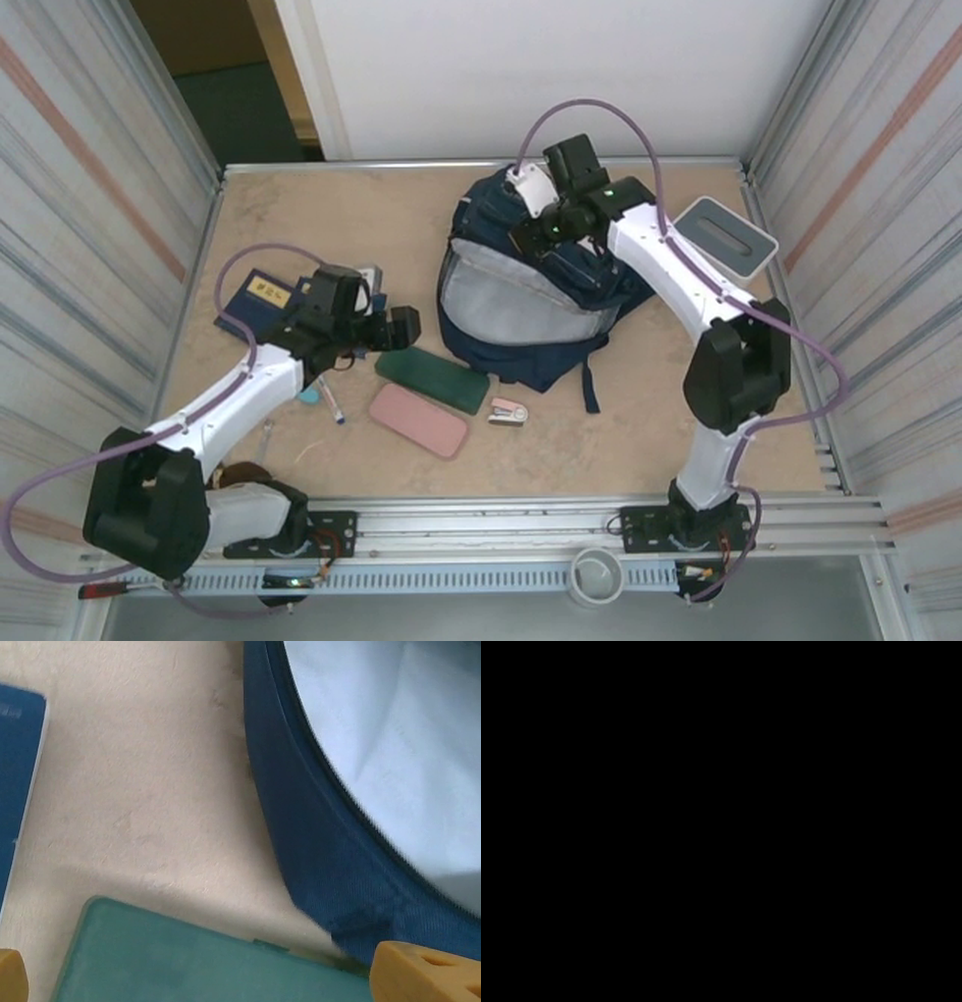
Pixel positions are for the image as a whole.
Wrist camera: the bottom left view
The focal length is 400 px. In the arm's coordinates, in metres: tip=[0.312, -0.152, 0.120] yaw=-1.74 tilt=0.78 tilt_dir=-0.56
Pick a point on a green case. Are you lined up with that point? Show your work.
Green case: at (206, 994)
Going straight down, the gripper lands at: (133, 948)
Error right in the picture: about 0.033 m
Error up in the picture: about -0.020 m
Picture right, in the arm's axes = (cos(yaw), sin(yaw)) = (cos(-1.74), sin(-1.74)) = (-0.168, -0.986)
Picture up, in the arm's axes = (-sin(yaw), cos(yaw)) = (0.986, -0.168)
Move = error right * picture right + error up * picture up = 0.033 * (-0.168, -0.986) + (-0.020) * (0.986, -0.168) = (-0.025, -0.029) m
Goal = tip + move = (0.312, -0.152) + (-0.025, -0.029) = (0.287, -0.181) m
Length of the move = sqrt((-0.025)^2 + (-0.029)^2) = 0.038 m
Lined up (within 0.02 m)? 0.038 >= 0.02, so no
